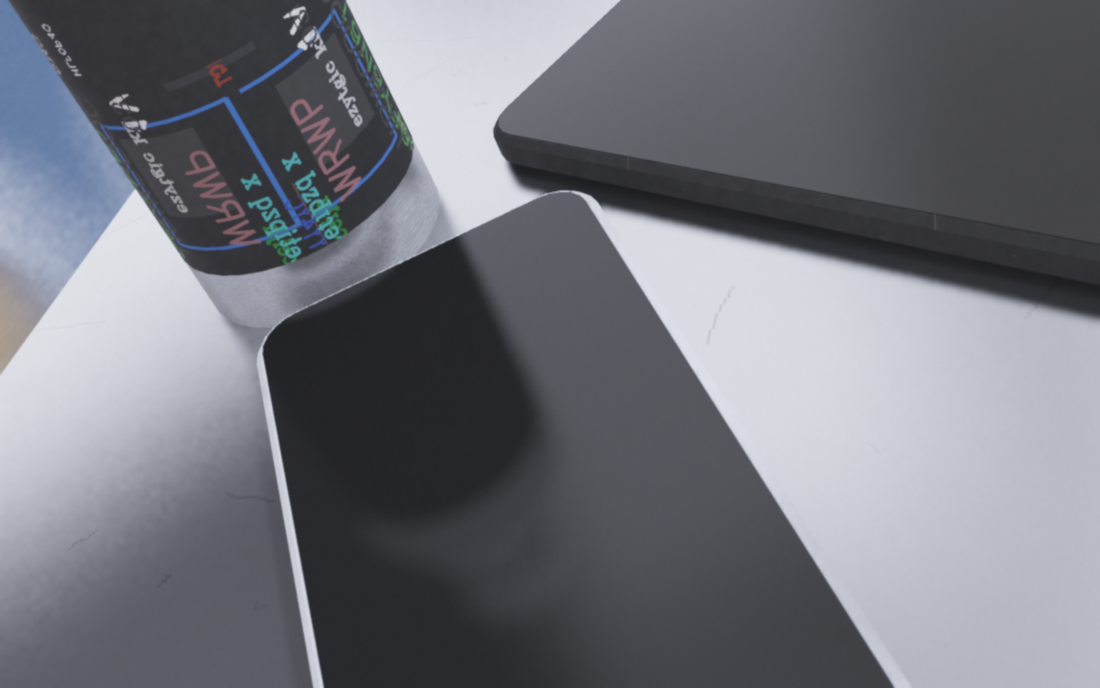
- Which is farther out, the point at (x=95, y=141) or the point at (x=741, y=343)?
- The point at (x=95, y=141) is deeper.
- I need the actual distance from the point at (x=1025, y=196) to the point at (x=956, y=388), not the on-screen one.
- Close to 3.8 cm.
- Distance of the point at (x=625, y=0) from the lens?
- About 31.1 cm from the camera.
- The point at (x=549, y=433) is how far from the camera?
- I'd estimate 21.0 cm.
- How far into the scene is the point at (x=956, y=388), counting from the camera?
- 19.9 cm or so.
